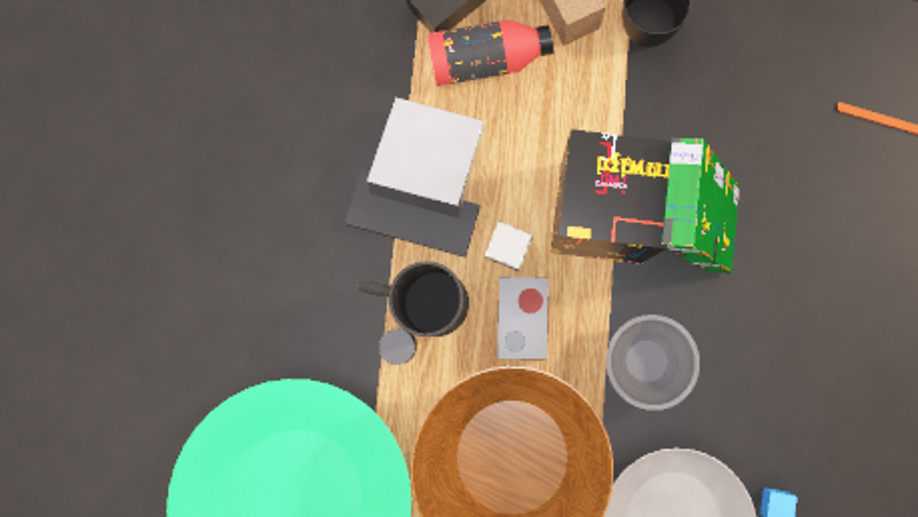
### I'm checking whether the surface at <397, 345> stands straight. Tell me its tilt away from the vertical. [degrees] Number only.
89

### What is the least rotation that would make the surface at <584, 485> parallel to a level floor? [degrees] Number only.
65

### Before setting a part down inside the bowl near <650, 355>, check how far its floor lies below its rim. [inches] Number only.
1.6

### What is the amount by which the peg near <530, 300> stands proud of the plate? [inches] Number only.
0.4

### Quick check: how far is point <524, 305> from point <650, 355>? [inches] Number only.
5.5

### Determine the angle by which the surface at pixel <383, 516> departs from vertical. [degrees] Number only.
68

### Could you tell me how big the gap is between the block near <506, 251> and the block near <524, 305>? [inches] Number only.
0.3

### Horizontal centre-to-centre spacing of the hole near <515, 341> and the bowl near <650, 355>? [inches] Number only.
5.1

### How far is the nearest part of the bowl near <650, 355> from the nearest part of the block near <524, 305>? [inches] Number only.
2.2

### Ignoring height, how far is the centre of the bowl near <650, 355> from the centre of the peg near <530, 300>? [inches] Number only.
5.0

